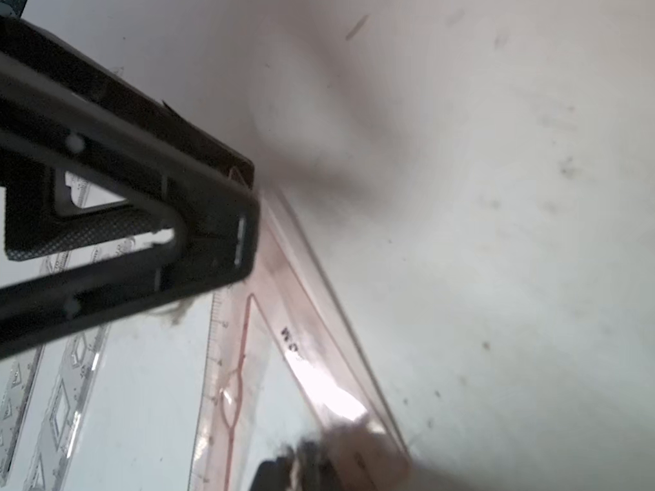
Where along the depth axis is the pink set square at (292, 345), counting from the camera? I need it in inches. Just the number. 4.5
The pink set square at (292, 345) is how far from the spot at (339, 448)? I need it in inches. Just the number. 1.0
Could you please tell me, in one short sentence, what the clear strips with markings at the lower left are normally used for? They are normally used for measuring lengths and drawing straight lines.
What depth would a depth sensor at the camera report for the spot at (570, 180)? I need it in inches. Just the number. 3.3
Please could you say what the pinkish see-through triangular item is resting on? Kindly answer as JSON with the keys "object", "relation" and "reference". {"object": "pink set square", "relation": "on", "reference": "white surface"}
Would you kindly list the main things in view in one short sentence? A black gripper, a pink transparent set square and clear rulers are in view on a white surface.
